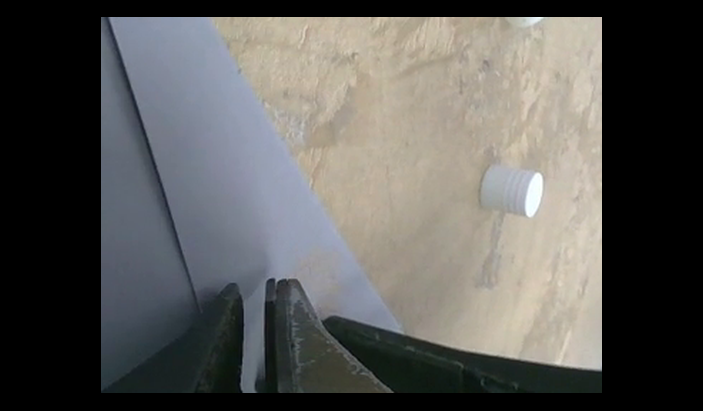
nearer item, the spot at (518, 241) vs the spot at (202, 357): The spot at (202, 357).
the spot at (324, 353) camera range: 10.2 cm.
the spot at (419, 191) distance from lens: 22.6 cm.
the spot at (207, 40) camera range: 12.9 cm.
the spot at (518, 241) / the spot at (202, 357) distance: 25.8 cm.
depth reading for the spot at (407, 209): 22.1 cm.
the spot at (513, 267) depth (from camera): 33.2 cm.
